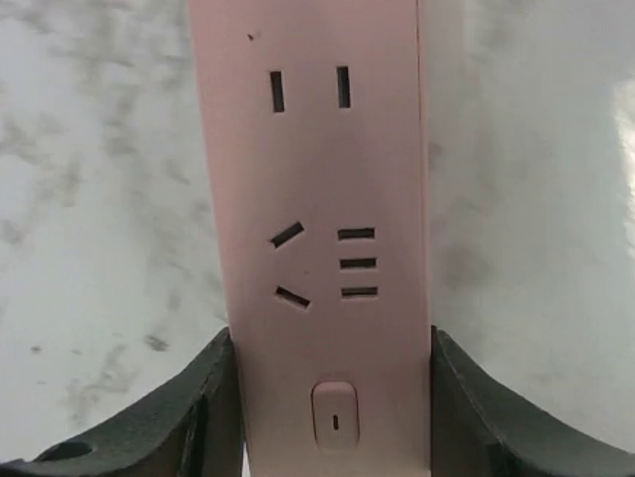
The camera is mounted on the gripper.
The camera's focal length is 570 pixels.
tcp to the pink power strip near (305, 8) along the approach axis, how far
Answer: 2.4 cm
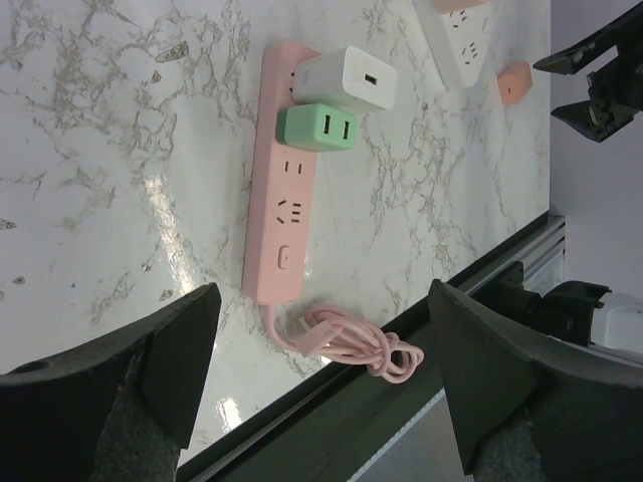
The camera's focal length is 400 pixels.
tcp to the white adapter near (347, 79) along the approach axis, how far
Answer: 16.6 cm
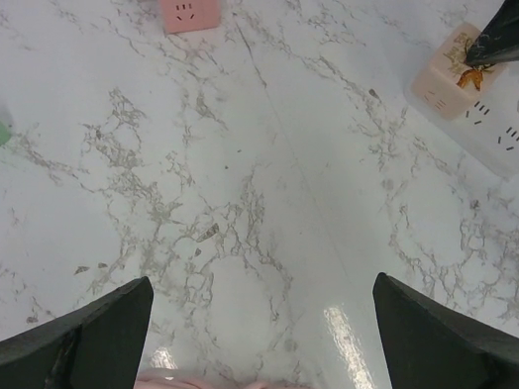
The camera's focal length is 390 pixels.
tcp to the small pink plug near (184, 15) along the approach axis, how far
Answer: 35.6 cm
